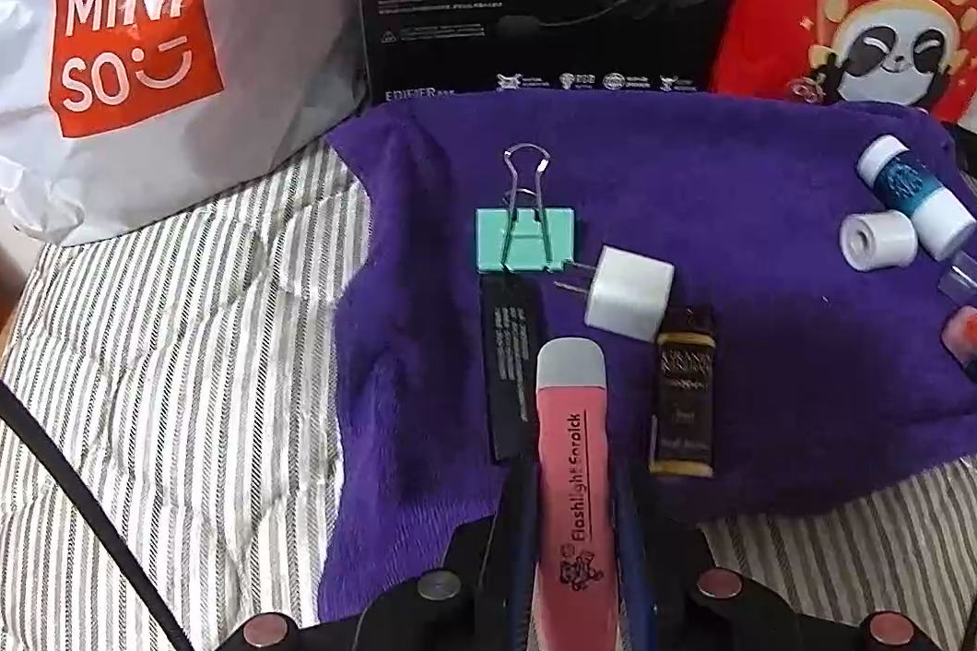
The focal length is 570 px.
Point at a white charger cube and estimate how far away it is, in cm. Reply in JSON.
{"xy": [631, 288], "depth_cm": 21.2}
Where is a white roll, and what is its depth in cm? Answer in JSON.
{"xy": [872, 242], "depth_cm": 25.1}
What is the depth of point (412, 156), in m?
0.241
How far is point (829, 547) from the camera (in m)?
0.190
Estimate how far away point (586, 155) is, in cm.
28.1
